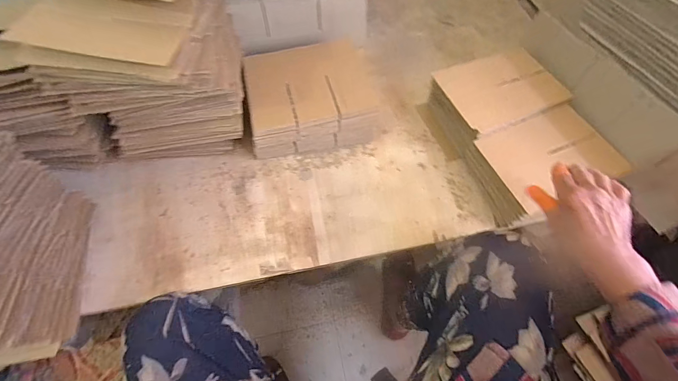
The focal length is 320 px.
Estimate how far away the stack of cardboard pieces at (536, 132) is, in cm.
58.1
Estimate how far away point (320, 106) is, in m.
0.595
